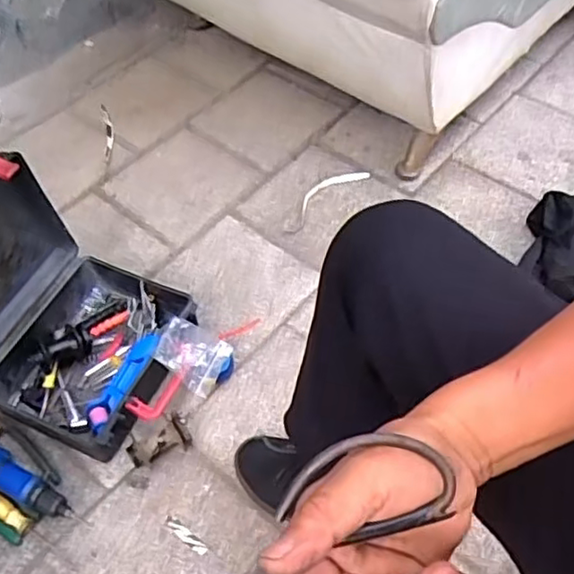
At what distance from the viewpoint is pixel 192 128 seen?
4.321 feet

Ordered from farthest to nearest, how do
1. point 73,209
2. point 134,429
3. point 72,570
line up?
1. point 73,209
2. point 134,429
3. point 72,570

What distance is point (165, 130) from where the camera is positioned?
4.297 ft

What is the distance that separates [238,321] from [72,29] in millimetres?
806

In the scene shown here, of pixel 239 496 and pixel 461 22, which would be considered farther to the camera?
pixel 461 22

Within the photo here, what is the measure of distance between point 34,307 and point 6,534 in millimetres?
338

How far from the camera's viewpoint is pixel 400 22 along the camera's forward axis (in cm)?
100.4

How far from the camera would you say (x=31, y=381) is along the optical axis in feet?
3.255

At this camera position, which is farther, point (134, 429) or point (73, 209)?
point (73, 209)

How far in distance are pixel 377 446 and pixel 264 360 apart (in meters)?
0.706

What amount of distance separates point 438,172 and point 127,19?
79.6 cm

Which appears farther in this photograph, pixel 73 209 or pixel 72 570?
pixel 73 209

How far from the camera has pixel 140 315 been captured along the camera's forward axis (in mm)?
1022

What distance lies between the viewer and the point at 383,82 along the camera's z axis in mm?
1140

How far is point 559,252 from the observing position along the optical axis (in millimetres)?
1081

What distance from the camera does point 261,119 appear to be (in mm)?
1310

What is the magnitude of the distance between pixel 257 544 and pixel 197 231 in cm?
57.0

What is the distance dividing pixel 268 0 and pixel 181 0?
30.9cm

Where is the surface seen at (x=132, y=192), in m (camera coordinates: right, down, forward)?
(-0.289, -0.177, 1.209)

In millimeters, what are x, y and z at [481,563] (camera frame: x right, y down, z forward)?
(255, 363, 838)

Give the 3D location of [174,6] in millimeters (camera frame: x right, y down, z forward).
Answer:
(-256, -634, 1477)

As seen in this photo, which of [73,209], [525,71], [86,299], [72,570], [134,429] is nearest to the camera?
[72,570]

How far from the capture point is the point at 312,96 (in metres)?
1.377
